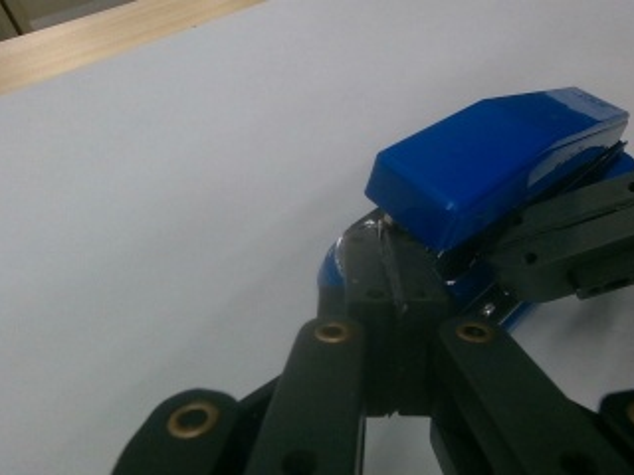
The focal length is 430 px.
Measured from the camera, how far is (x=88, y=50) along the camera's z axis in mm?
275

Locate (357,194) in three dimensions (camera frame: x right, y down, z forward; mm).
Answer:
(16, -17, 168)

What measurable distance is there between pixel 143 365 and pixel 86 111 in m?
0.131

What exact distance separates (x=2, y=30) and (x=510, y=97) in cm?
138.2

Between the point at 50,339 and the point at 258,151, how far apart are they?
10.1 cm

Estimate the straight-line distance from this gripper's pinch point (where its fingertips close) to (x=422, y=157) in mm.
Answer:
33

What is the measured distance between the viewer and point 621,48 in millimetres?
237

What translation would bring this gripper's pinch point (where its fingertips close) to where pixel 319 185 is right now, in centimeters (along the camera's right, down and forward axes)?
(-1.4, -2.8, 5.8)

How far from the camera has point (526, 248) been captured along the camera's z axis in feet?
0.335

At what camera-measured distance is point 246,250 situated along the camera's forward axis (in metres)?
0.152

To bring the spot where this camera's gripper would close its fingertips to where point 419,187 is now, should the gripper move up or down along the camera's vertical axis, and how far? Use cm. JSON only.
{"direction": "up", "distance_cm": 1.8}

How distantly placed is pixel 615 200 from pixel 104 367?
142 millimetres

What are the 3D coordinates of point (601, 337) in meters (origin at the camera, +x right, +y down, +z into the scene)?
(0.089, 0.031, 0.130)

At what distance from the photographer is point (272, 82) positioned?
215mm

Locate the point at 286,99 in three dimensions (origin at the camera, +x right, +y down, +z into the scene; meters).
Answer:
(-0.014, -0.066, 0.206)

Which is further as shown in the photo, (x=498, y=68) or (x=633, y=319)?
(x=498, y=68)

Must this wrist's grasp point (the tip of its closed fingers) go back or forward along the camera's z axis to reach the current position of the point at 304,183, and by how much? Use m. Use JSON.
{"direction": "forward", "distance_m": 0.059}

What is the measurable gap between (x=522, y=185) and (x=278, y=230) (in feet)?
0.279

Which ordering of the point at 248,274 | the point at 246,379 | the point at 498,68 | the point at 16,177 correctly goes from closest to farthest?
the point at 246,379 < the point at 248,274 < the point at 16,177 < the point at 498,68

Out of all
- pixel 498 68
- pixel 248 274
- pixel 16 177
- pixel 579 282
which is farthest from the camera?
pixel 498 68

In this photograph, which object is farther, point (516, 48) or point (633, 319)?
point (516, 48)

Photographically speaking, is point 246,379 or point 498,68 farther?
point 498,68

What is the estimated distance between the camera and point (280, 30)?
0.246m

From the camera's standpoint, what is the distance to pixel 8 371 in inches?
4.97

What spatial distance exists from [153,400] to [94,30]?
26.9 centimetres

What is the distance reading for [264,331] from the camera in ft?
0.435

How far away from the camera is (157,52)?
230mm
